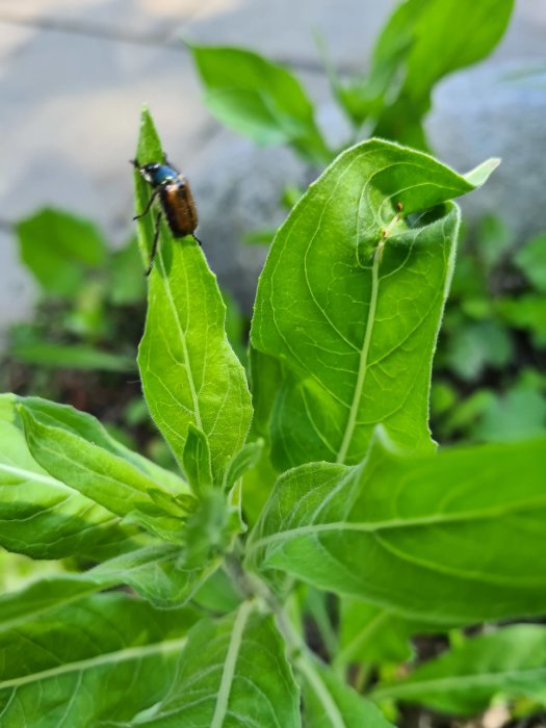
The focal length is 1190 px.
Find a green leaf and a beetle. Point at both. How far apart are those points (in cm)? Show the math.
Green leaf: at (187, 344), depth ≈ 13.6 cm
Beetle: at (169, 201), depth ≈ 14.0 cm
Difference in the image plane ≈ 1.7 cm
Depth difference = 14.0 − 13.6 = 0.4 cm
Total distance = √(difference in the image plane² + depth difference²) = √(1.7² + 0.4²) = 1.7 cm
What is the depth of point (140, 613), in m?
0.157
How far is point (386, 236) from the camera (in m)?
0.135
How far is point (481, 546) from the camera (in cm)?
10.5
